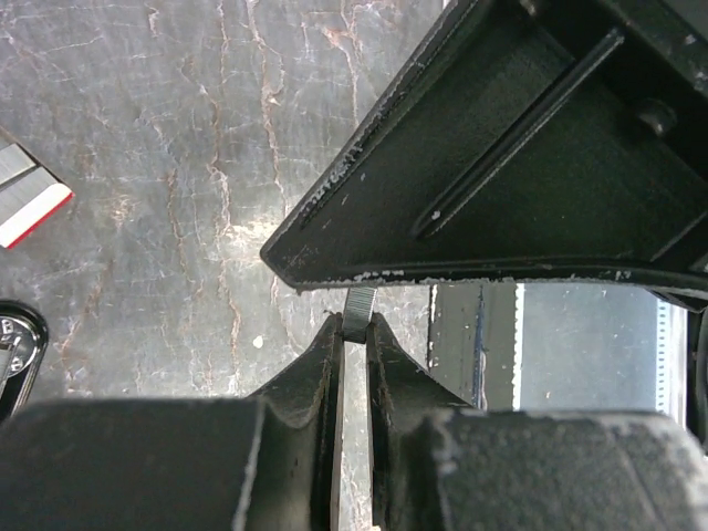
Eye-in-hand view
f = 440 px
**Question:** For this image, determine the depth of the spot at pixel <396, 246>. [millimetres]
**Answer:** 93 millimetres

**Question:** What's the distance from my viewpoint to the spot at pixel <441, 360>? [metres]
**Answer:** 0.373 metres

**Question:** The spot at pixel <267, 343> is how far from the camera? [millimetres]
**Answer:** 279 millimetres

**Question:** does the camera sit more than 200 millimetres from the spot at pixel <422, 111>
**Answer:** no

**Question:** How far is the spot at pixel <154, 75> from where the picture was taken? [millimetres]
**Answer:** 242 millimetres

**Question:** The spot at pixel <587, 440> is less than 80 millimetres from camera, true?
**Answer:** yes

